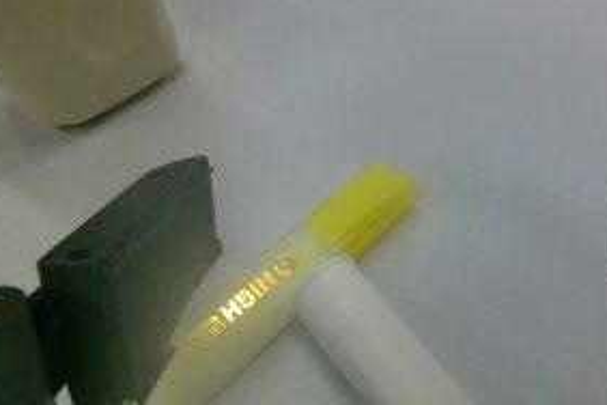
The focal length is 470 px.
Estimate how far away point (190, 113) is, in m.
0.24
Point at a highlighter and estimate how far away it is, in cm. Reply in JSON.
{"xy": [270, 285], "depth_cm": 15.4}
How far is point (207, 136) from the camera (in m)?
0.22
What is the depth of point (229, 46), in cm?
27.6
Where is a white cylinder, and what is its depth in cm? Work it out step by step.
Position in the image: (375, 334)
Edges: (348, 378), (407, 327)
Size in the image = √((407 − 348)² + (378 − 327)²) = 78 px
Physical size ≈ 2.2 cm
Distance = focal length × physical size / size in the image = 470 × 2.2 / 78 = 13.3 cm
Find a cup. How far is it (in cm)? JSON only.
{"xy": [44, 7], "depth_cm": 18.9}
